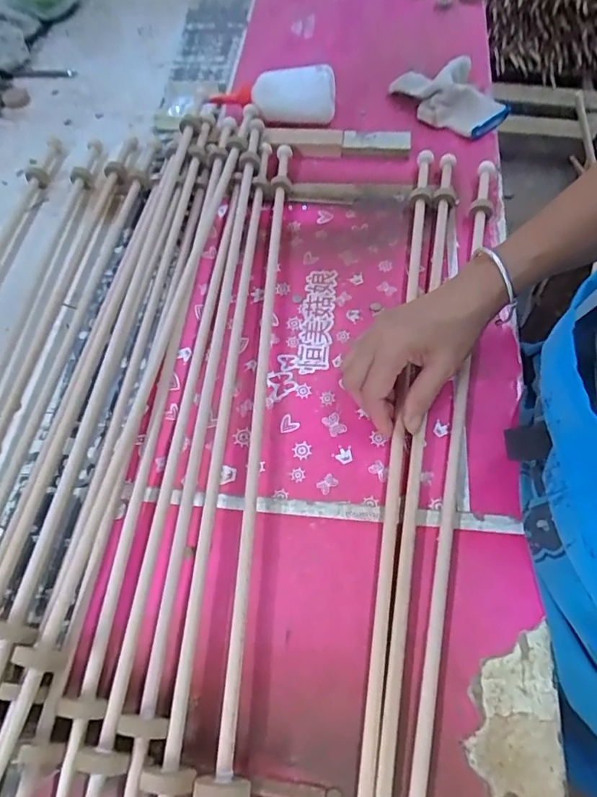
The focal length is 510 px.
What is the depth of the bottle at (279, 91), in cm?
66.2
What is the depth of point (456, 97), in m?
0.621
